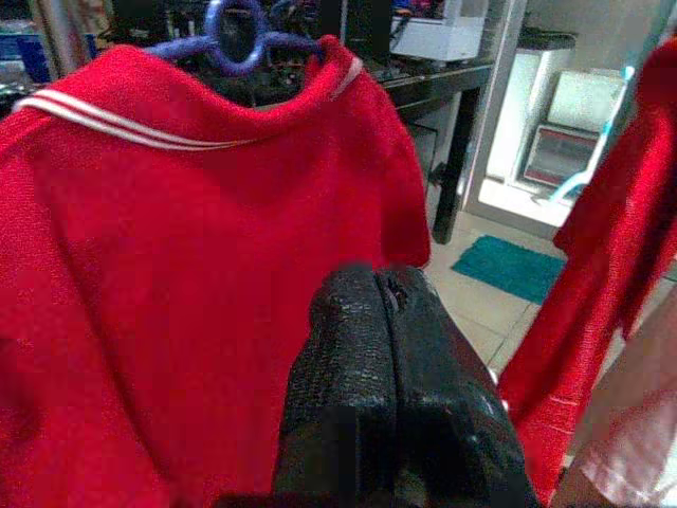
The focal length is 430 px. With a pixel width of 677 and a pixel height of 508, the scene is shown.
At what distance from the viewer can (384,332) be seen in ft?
0.220

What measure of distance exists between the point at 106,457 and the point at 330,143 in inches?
9.31

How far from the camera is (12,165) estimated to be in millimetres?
168

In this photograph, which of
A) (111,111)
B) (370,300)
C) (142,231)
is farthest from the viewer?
(142,231)

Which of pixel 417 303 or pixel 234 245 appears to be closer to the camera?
pixel 417 303

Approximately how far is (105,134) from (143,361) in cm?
13.2

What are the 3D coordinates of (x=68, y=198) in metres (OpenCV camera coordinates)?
(-0.119, -0.024, 0.186)

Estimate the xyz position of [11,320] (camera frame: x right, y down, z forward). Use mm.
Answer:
(-140, 28, 181)

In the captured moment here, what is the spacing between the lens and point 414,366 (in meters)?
0.062

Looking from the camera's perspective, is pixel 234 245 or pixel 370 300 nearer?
pixel 370 300

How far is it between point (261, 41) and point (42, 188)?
136 millimetres

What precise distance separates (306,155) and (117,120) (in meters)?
0.127

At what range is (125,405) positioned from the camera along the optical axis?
0.816 feet

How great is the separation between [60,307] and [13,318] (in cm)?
1.8

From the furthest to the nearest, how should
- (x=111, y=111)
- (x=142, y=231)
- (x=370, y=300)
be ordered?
(x=142, y=231)
(x=111, y=111)
(x=370, y=300)

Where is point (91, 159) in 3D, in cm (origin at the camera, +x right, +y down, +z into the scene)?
(-10.8, -4.1, 18.5)

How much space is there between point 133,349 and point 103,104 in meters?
0.134

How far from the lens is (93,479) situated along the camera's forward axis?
236 mm

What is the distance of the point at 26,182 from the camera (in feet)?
0.568

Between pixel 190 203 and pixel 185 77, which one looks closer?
pixel 185 77

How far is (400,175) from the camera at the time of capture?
1.236ft

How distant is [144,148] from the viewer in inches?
7.70

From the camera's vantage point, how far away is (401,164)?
1.226 feet
